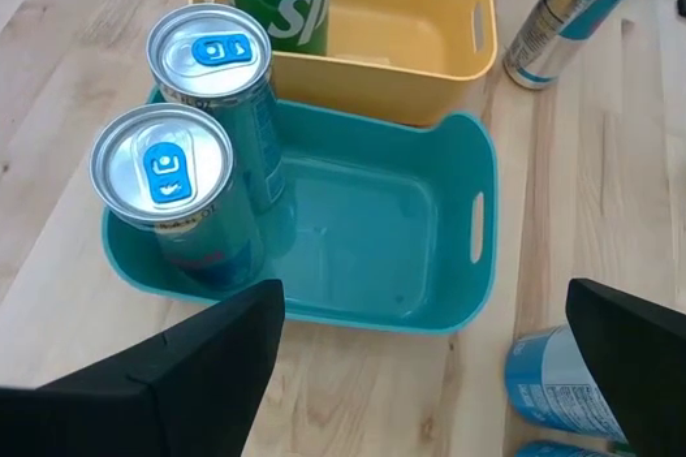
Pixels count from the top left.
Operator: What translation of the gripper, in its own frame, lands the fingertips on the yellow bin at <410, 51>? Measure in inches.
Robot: Shift 0.2in right, 2.9in up and 12.7in forward.
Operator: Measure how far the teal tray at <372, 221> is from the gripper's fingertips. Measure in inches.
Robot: About 8.5in from the teal tray.
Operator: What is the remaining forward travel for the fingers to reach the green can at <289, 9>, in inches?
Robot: 7.4in or so.
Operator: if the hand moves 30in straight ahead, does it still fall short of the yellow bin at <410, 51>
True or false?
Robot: False.
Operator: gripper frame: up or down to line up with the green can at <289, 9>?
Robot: In the gripper frame, pointing straight at the green can at <289, 9> requires the gripper to move up.
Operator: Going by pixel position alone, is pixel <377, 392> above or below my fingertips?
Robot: In the picture, pixel <377, 392> is below the fingertips.
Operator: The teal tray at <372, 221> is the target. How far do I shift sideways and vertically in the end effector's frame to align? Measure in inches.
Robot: It's 1.0in left and 2.0in down in the gripper's frame.
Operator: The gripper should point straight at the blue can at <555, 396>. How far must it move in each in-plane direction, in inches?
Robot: 3.2in right and 4.6in down in the gripper's frame.
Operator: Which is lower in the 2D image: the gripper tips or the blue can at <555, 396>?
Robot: The blue can at <555, 396> is lower in the 2D image.
